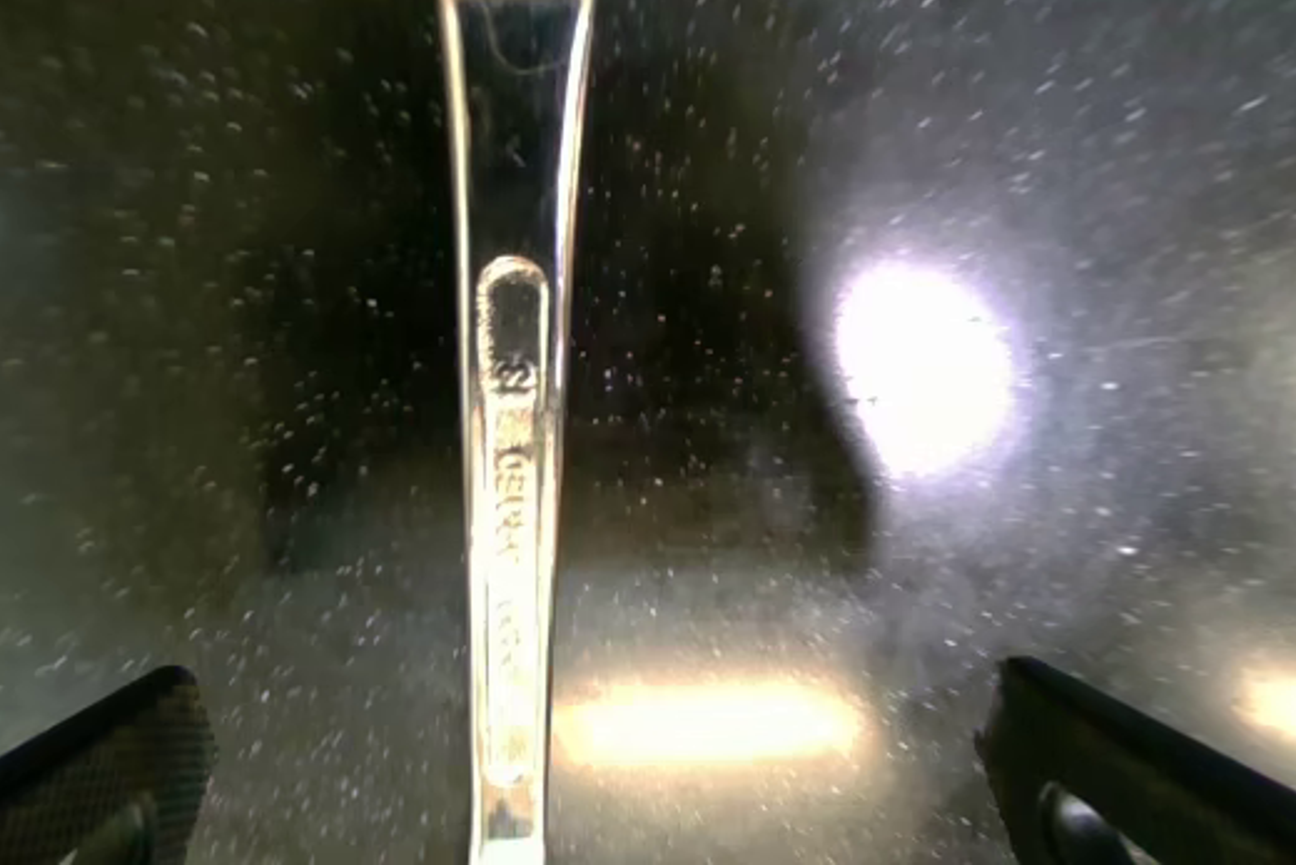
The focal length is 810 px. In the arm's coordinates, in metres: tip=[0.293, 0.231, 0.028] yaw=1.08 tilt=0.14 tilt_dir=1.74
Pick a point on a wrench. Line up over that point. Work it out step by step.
Wrench: pixel (507, 469)
Spot straight below the gripper: (570, 603)
Error right in the image ≈ -0.008 m
Error up in the image ≈ 0.024 m
Image right, in the arm's axes = (cos(yaw), sin(yaw)) = (cos(1.08), sin(1.08)) = (0.471, 0.882)
Image up, in the arm's axes = (-sin(yaw), cos(yaw)) = (-0.882, 0.471)
Move = error right * image right + error up * image up = -0.008 * (0.471, 0.882) + 0.024 * (-0.882, 0.471) = (-0.025, 0.004) m
Goal = tip + move = (0.293, 0.231) + (-0.025, 0.004) = (0.268, 0.235) m
Distance to move = sqrt((-0.025)^2 + 0.004^2) = 0.025 m
Lined up before the move (within 0.02 m)? 0.025 >= 0.02, so no
